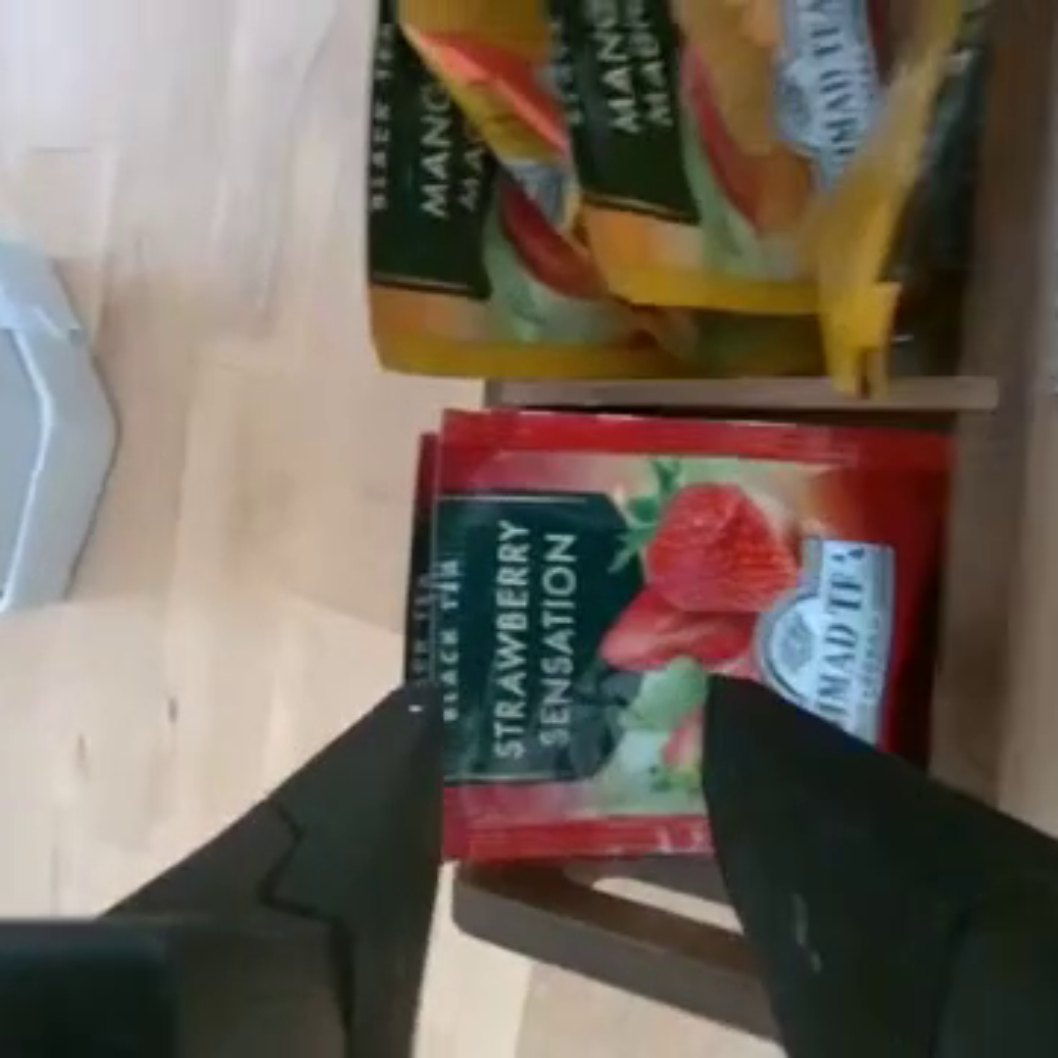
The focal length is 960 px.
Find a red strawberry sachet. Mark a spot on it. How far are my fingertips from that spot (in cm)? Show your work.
Where the fingertips would meet: pixel (563, 706), depth: about 11.0 cm
Red strawberry sachet: pixel (665, 553), depth: about 11.2 cm
Forward = object depth - fingertip depth = 11.2 - 11.0 = 0.2 cm
Right of the fingertips: about 1.2 cm
Down from the fingertips: about -1.7 cm
Total distance = sqrt(forward^2 + right^2 + down^2) = sqrt(0.2^2 + 1.2^2 + (-1.7)^2) = 2.1 cm
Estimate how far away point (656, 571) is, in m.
0.11
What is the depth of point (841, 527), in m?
0.11
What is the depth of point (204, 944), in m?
0.04
